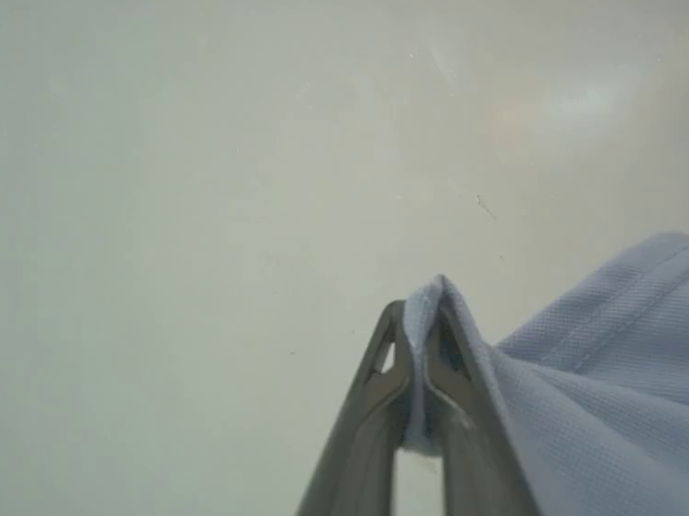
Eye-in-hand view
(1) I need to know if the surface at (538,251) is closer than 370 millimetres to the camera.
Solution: no
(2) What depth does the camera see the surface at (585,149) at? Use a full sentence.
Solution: The surface at (585,149) has a depth from the camera of 751 millimetres.
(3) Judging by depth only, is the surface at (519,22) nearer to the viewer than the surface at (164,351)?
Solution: no
